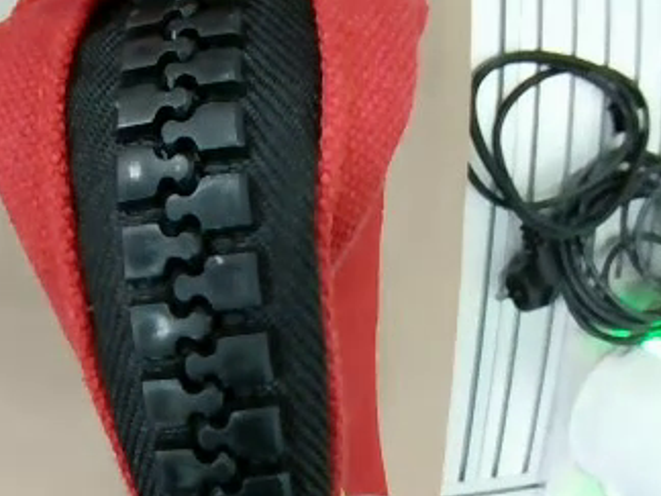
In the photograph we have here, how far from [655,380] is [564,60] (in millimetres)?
250

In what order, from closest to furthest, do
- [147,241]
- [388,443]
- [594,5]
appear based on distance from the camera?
1. [147,241]
2. [388,443]
3. [594,5]

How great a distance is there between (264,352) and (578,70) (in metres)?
0.499

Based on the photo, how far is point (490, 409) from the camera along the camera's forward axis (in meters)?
0.584

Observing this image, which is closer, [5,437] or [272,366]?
[272,366]

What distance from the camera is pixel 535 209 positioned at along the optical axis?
1.711 ft

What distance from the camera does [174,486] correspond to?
0.232 ft

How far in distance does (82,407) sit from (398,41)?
0.323 m

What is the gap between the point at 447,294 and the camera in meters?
0.391

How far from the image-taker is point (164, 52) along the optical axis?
0.236ft

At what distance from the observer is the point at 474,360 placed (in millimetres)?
566

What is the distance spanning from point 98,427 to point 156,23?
1.083 feet

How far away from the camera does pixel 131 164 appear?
0.225ft

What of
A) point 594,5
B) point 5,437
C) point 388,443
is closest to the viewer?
point 5,437

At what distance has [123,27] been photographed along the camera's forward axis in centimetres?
7.8

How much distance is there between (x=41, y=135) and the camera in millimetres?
76

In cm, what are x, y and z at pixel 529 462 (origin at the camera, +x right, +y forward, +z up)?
(17.6, 61.2, -18.3)

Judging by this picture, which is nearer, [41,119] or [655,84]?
[41,119]

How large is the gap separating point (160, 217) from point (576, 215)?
0.507 m

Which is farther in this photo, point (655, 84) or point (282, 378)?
point (655, 84)

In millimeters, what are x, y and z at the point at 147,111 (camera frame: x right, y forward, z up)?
(-17, 69, 13)

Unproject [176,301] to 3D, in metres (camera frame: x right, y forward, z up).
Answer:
(-0.014, 0.068, -0.005)

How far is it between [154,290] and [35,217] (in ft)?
0.070
